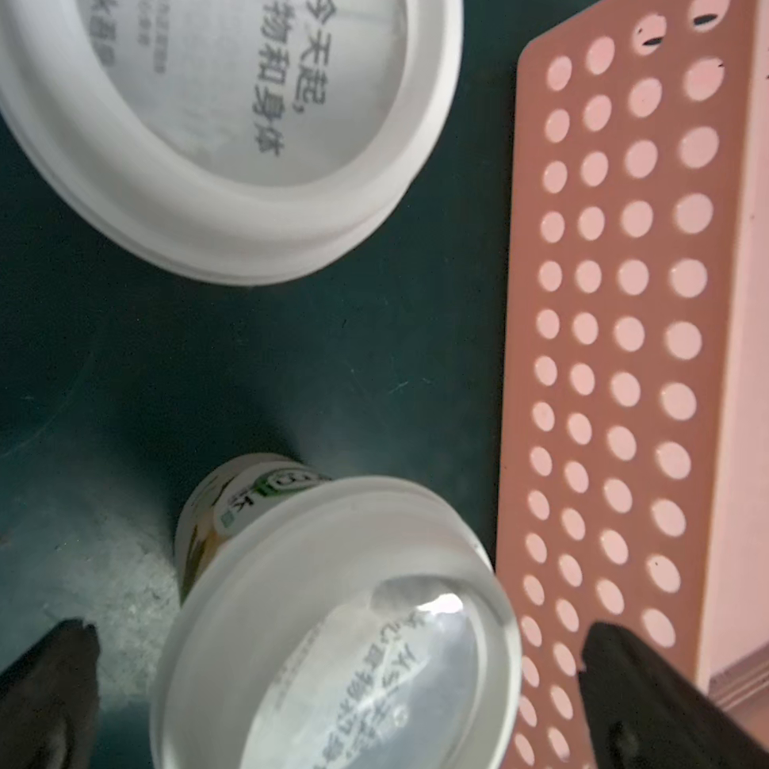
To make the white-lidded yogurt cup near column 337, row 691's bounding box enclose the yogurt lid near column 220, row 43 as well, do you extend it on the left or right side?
left
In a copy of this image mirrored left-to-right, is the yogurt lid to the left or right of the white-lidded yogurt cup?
right
